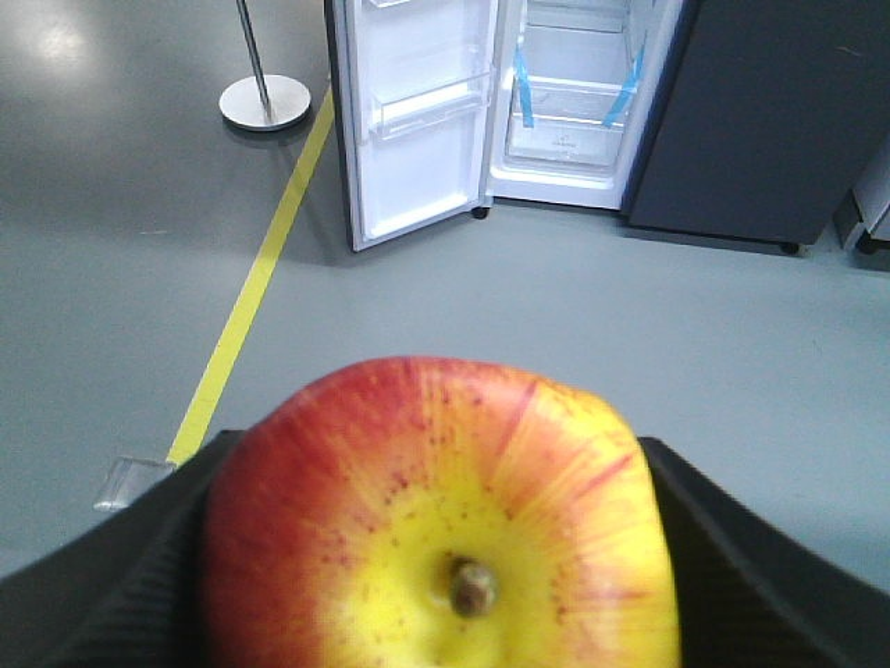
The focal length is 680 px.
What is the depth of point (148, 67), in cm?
228.8
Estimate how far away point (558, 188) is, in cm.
182.9
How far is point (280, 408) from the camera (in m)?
0.100
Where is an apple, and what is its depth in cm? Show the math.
Position in the image: (427, 511)
Edge pixels: (206, 512), (658, 512)
Span in pixels = 658 − 206 = 452 px
True span ≈ 6.0 cm
Depth = focal length × true span ÷ span in pixels = 680 × 6.0 ÷ 452 = 9.0 cm
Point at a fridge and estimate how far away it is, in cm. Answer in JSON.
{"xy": [470, 103], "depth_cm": 149.5}
